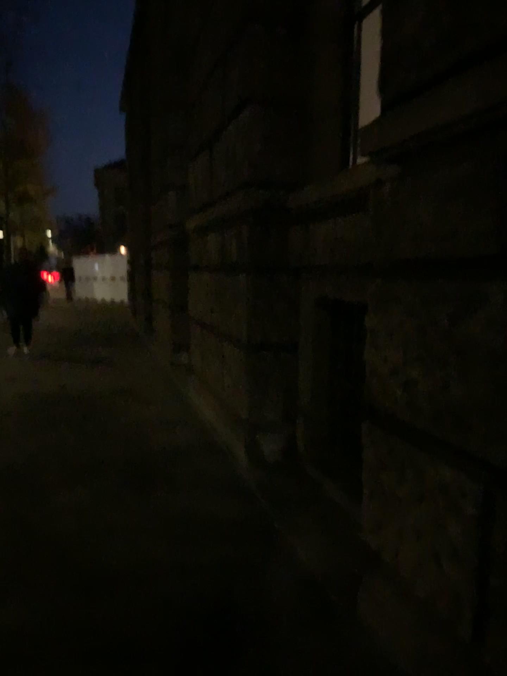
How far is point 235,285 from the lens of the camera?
13.3 feet

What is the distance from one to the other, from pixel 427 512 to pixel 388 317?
621mm

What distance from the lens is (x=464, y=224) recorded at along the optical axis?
1.46 metres

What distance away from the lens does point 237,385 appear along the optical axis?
13.5 feet

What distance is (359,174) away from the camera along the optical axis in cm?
261

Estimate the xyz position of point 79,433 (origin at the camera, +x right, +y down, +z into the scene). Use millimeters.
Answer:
(-1370, 810, 4480)

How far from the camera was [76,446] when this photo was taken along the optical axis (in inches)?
163

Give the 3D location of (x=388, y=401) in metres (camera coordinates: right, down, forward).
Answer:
(0.45, 0.23, 1.88)

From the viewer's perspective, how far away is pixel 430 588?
5.48 feet

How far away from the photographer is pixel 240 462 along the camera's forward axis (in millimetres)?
3811

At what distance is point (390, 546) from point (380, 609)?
0.83 ft

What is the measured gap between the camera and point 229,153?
13.1 feet

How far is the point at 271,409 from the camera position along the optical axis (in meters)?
3.72

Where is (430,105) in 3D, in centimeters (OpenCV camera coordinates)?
(49, -62, 155)
